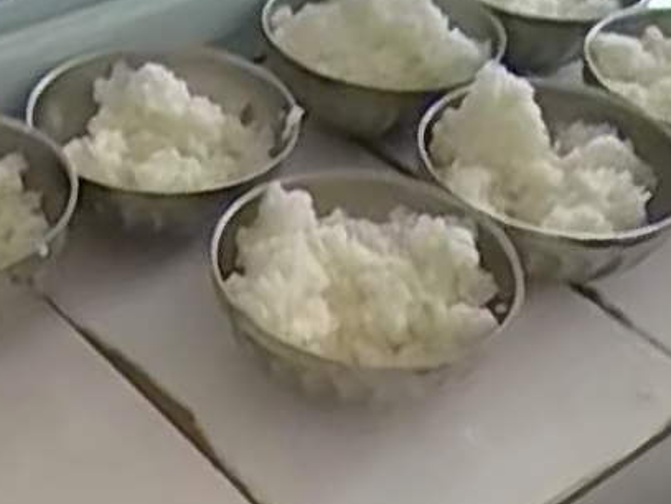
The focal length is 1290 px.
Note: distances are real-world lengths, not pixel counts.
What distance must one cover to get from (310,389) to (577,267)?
177 millimetres

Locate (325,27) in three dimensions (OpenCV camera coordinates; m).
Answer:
(-0.007, -0.146, 0.846)

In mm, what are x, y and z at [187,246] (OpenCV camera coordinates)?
(-84, -3, 724)

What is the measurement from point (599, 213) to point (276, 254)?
17.8cm

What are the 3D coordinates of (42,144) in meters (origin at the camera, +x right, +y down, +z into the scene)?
(-0.163, -0.060, 0.707)

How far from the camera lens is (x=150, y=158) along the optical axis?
2.347 ft

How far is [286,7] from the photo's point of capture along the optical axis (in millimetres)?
872

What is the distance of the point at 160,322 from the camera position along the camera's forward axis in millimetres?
739

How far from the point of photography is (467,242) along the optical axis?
67.8 centimetres

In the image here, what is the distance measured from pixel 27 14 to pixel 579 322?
1.204 ft

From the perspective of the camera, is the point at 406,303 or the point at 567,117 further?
the point at 567,117

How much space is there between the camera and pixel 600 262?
703 millimetres

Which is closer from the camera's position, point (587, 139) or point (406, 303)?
point (406, 303)

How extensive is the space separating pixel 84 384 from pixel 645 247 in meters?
0.310

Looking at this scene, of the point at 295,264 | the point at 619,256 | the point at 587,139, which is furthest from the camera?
the point at 587,139

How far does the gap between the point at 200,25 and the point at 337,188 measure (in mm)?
204

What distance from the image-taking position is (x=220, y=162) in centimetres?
74.6

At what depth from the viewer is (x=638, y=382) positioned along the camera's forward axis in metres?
0.701

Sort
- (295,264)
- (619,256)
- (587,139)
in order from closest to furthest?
1. (295,264)
2. (619,256)
3. (587,139)

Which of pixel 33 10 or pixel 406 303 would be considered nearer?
pixel 406 303

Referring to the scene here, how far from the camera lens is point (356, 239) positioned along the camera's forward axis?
66.8 centimetres

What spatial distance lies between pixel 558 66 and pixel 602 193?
222mm

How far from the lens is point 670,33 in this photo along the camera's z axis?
35.16 inches
